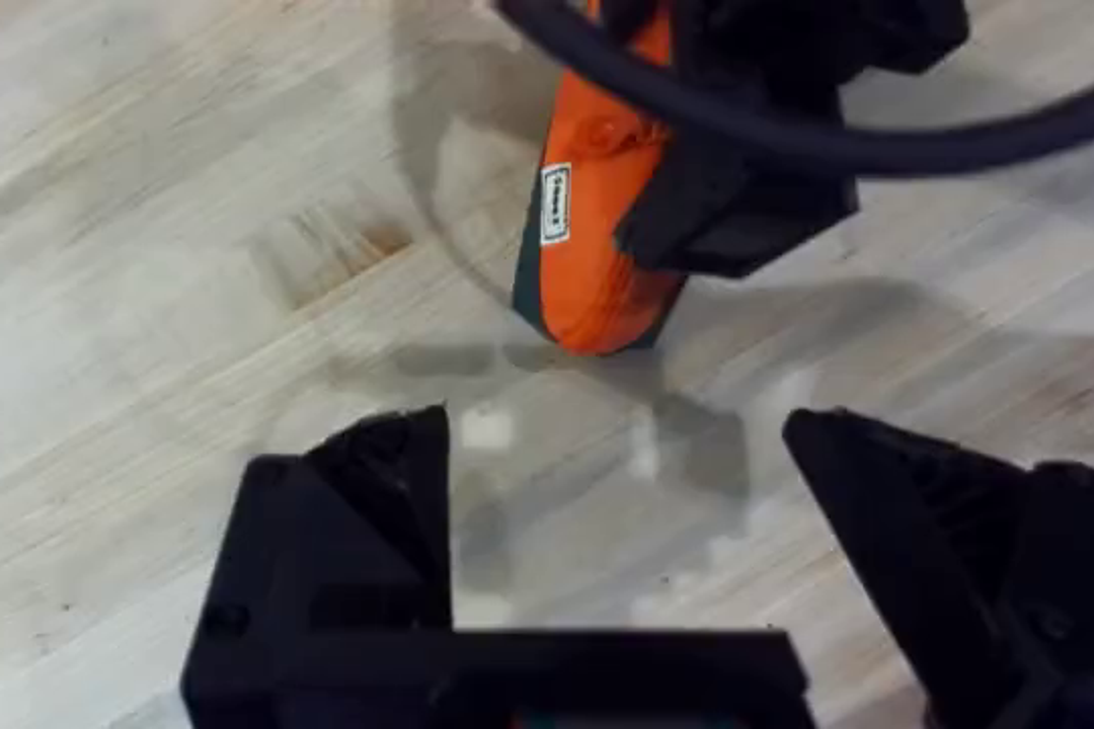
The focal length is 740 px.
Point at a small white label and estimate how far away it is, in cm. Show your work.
Location: (554, 225)
Endpoints: (556, 165), (556, 241)
Size in pixels = 241 - 165 = 76 px
True size ≈ 3.6 cm
Depth = focal length · true size / size in pixels = 740 · 3.6 / 76 = 35.1 cm
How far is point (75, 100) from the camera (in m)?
0.395
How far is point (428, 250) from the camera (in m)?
0.389
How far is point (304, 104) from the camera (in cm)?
39.4
